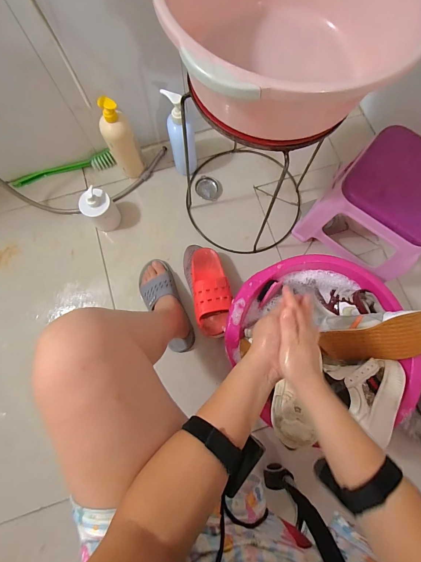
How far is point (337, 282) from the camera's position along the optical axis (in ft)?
2.304

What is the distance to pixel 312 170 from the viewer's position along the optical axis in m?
0.908

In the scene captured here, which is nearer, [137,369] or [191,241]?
[137,369]

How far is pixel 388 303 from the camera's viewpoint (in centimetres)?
65.4

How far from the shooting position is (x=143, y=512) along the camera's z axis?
0.987ft

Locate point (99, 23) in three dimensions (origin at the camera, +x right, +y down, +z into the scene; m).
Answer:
(-0.231, -0.535, 0.581)

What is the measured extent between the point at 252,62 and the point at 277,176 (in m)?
0.456

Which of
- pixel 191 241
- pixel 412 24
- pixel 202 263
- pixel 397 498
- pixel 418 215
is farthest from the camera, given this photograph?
pixel 191 241

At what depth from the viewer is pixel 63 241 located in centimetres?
88.2

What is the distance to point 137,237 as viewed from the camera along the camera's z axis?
884 mm

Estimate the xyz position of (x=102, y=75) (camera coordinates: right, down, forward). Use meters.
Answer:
(-0.257, -0.489, 0.673)

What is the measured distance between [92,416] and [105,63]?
2.406ft

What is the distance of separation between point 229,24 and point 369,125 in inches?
27.46

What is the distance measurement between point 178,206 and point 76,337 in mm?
631

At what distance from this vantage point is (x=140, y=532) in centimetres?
28.7

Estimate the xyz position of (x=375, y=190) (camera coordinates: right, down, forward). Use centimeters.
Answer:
(37.0, -20.5, 63.7)

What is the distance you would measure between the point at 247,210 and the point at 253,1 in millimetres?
513

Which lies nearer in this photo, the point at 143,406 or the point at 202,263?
the point at 143,406

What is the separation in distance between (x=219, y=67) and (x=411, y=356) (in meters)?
0.642

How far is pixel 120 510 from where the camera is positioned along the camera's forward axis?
31.7cm

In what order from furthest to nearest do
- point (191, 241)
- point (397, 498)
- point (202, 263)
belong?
point (191, 241), point (202, 263), point (397, 498)

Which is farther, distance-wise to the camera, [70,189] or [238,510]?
[70,189]

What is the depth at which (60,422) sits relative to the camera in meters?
0.335
